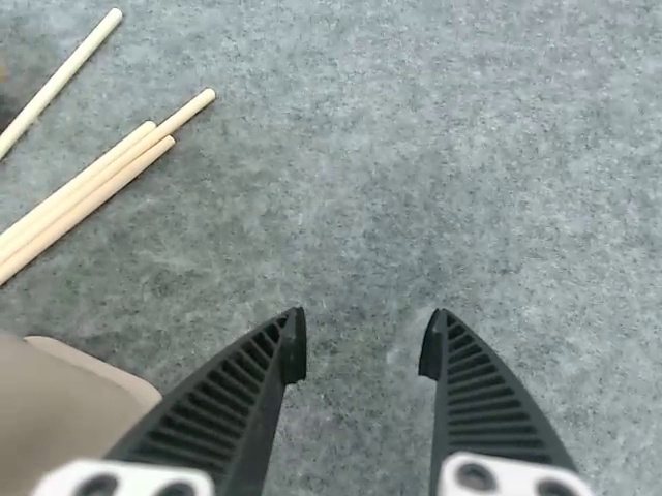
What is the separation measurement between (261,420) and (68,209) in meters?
0.140

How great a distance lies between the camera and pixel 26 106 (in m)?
0.213

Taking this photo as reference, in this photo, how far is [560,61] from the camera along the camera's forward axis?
0.248 meters

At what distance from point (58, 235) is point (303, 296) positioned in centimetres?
10.2

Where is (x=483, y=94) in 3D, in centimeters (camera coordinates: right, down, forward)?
(7.8, -7.5, 23.7)

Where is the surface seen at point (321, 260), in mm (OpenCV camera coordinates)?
(-3, 7, 197)

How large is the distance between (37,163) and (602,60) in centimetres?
28.3

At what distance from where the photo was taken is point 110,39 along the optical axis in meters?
0.233

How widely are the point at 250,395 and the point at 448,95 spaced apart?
0.188 metres

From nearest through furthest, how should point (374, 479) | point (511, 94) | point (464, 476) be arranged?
point (464, 476)
point (374, 479)
point (511, 94)

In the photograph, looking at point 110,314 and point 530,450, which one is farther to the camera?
point 110,314

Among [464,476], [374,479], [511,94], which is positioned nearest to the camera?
[464,476]

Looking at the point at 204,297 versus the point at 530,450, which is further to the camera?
the point at 204,297

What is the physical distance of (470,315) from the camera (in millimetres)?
193

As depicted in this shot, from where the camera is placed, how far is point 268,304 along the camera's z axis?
18.8cm

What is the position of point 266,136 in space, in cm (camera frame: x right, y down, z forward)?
(-2.8, -5.0, 21.8)

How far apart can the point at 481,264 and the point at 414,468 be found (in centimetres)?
8.7

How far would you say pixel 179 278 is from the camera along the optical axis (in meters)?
0.190

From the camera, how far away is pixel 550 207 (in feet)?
0.705

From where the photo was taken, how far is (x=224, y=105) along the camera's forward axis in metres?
0.223

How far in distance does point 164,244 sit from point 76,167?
55mm

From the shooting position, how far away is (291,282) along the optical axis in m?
0.192

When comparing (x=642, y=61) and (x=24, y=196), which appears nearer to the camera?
(x=24, y=196)
